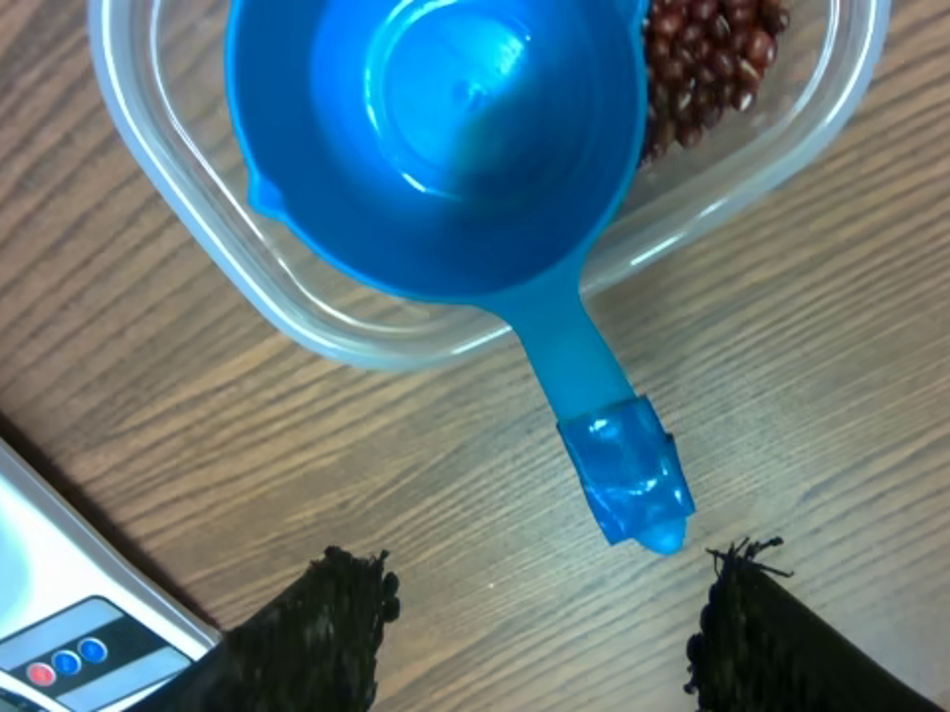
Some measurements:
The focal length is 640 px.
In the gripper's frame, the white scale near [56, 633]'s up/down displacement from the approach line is 14.2 cm down.
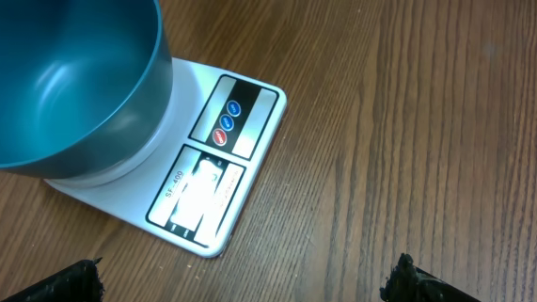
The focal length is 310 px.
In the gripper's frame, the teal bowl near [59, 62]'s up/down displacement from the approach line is 3.9 cm up.
